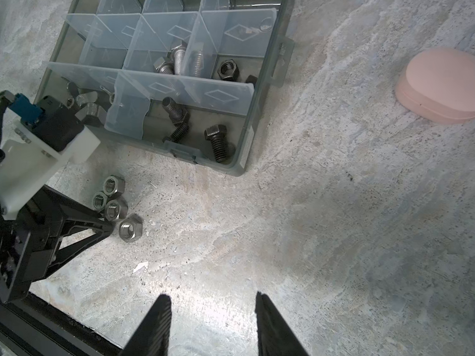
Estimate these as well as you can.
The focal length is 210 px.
Operator: To end up at the black screw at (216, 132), should the silver nut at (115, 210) be nudged left or right? Format: JSON
Robot: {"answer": "right"}
Operator: Hey, in this wrist-cam shot, is the silver nut down or up from the lid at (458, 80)? Format: JSON
Robot: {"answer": "down"}
Operator: To bring the silver nut to the lid, is the motion to the right or to the left in the image? Format: JSON
Robot: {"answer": "right"}
Operator: Considering only down and up in the image, which one brings the gripper closer to the black screw? Format: JSON
Robot: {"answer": "up"}
Operator: Does moving the silver nut to where the lid is mean moving it farther from the camera or closer to the camera? Format: JSON
Robot: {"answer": "closer"}
Operator: i'm wondering: would 60 mm forward leave the fingertips short of the black screw? Format: JSON
Robot: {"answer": true}
